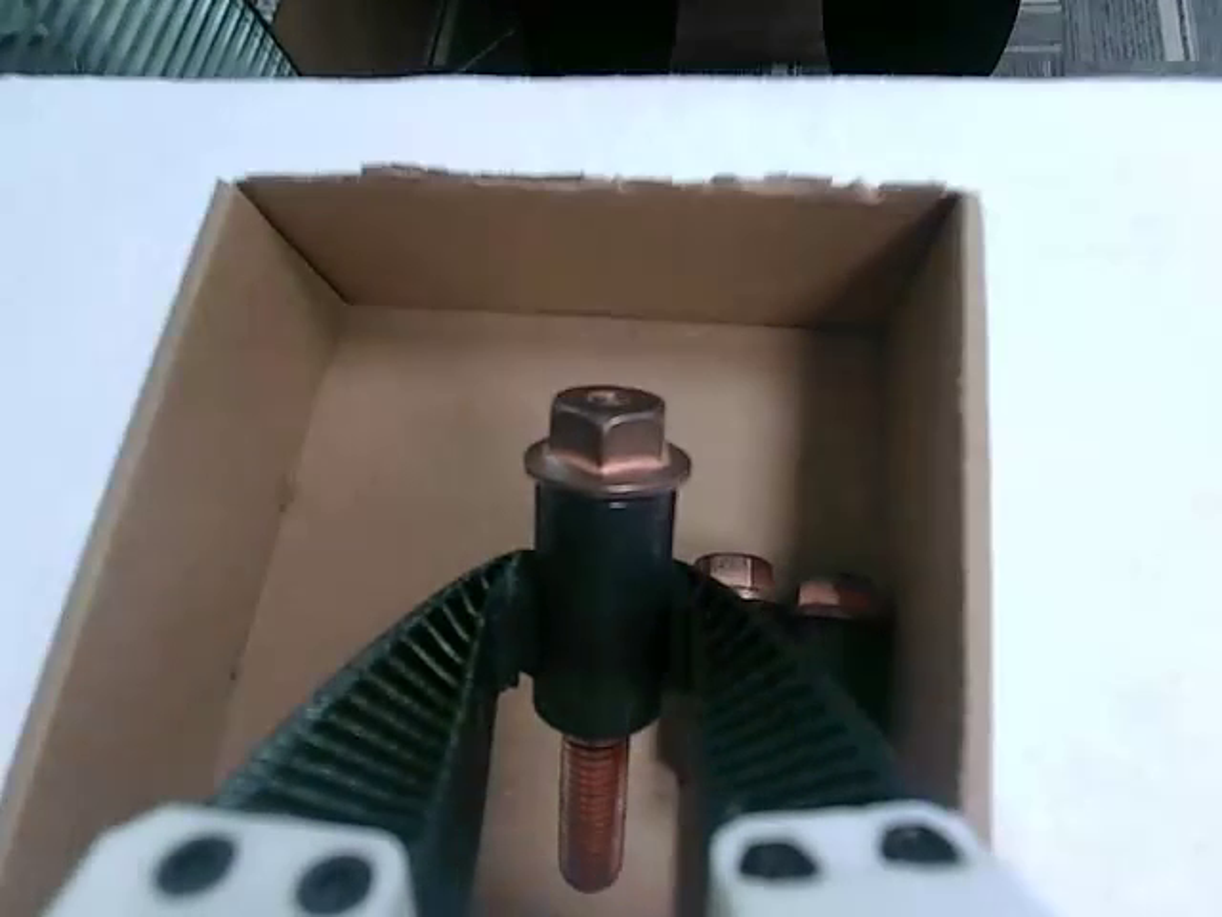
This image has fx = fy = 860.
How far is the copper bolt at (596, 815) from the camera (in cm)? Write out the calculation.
Physical size ~ 1.0 cm
Endpoints: (560, 813), (624, 817)
Size in pixels = sqrt((624 - 560)**2 + (817 - 813)**2) = 64 px
Depth = focal length * physical size / size in pixels = 860 * 1.0 / 64 = 13.4 cm
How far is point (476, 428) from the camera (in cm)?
21.7
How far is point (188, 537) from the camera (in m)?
0.184
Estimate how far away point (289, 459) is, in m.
0.217
